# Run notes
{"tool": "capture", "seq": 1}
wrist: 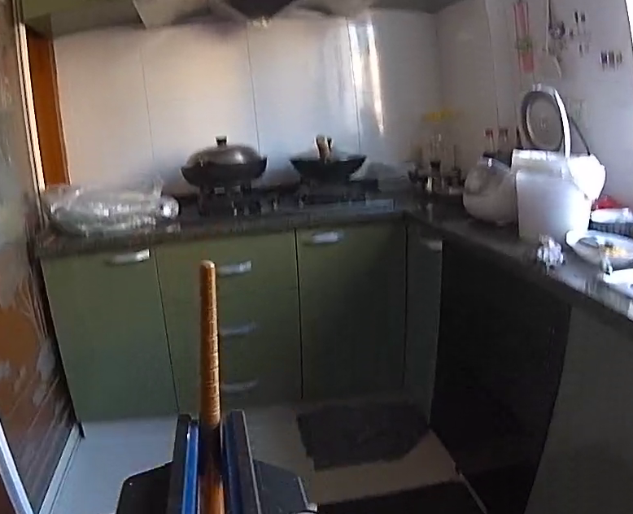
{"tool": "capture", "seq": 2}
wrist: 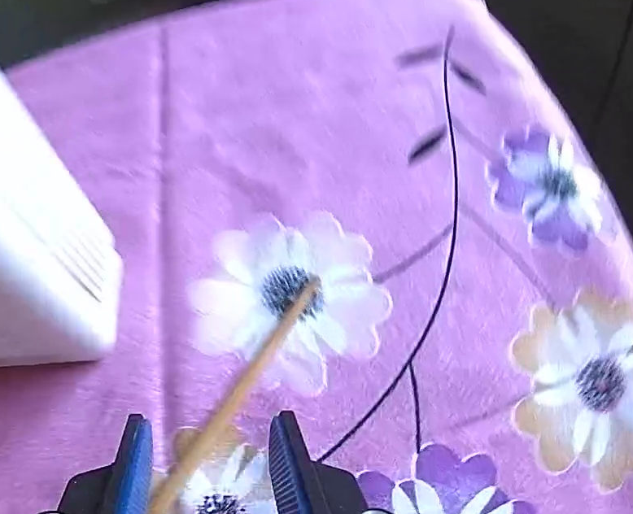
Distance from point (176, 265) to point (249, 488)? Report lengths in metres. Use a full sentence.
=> Between point (249, 488) and point (176, 265), the distance is 0.10 m.
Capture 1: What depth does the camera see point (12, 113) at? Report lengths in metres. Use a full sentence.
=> Point (12, 113) appears at a camera distance of 1.47 m.
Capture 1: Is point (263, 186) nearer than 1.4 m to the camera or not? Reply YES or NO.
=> NO
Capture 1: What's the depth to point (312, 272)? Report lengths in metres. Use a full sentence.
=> From the look of it, point (312, 272) is 1.75 m from the camera.
